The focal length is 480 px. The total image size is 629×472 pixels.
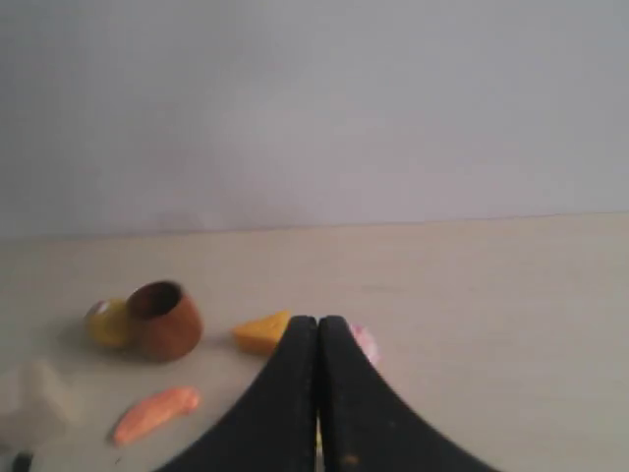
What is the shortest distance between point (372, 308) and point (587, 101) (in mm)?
351

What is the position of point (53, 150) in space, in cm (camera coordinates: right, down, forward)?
(-37.7, -9.6, 71.1)

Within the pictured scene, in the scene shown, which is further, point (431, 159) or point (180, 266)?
point (180, 266)

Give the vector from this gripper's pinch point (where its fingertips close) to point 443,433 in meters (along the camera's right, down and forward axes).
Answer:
(0.118, 0.163, 0.326)

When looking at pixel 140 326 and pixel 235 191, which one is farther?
pixel 235 191

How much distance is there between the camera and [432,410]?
1.526 ft

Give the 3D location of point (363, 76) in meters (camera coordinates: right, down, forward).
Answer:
(0.060, -0.170, 0.585)

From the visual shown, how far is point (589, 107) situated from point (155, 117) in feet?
1.783

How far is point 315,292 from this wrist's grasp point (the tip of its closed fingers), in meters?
0.506

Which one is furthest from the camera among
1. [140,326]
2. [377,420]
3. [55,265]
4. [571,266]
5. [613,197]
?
[55,265]

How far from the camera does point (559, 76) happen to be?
0.561m

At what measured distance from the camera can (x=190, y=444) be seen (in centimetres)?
47.4

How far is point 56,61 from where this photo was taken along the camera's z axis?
2.047ft

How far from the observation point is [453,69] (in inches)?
22.41

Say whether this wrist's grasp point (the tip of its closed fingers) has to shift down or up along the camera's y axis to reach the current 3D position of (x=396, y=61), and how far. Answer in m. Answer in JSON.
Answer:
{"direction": "up", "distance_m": 0.216}

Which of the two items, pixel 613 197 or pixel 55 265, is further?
pixel 55 265

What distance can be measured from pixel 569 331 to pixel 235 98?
47.1 centimetres

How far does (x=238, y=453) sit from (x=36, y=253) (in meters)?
0.861

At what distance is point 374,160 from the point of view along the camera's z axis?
655 millimetres

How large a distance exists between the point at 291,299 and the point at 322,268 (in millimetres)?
67

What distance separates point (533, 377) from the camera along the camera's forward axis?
47.8cm

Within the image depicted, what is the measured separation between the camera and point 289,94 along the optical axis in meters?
0.610

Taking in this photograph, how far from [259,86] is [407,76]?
0.181 m

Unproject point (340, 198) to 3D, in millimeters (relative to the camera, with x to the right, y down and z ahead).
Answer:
(40, -27, 700)

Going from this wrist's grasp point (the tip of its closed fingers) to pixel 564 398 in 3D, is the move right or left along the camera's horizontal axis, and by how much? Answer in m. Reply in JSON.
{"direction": "right", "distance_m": 0.233}

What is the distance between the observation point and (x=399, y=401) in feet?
0.263

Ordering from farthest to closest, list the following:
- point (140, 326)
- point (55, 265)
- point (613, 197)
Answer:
1. point (55, 265)
2. point (613, 197)
3. point (140, 326)
